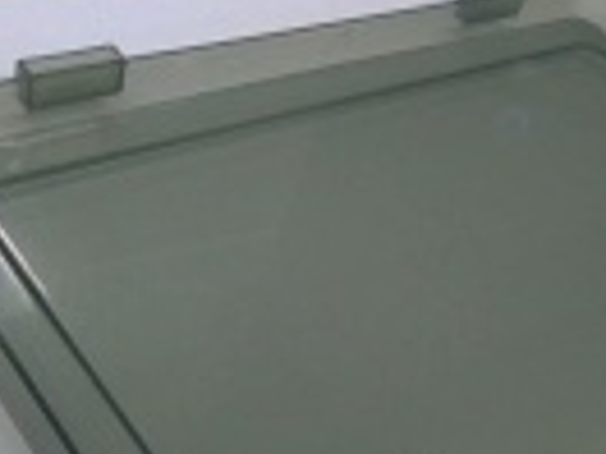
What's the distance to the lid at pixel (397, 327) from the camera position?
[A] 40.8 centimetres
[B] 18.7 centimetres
[B]
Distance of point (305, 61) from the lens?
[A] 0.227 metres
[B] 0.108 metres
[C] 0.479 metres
[A]
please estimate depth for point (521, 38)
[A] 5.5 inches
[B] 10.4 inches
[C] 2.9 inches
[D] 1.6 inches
[B]
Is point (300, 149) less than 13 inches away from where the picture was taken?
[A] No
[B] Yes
[B]
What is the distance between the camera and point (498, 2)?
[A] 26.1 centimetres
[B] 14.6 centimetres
[A]
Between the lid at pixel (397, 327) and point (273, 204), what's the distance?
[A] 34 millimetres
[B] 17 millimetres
[A]
